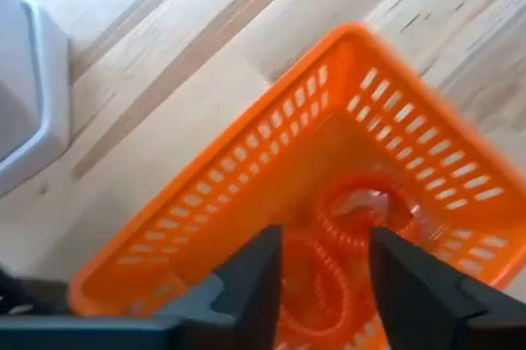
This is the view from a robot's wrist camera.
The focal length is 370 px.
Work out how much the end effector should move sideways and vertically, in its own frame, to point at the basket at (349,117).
Right 15 millimeters, then up 22 millimeters.

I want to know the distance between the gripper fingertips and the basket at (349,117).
94 millimeters.

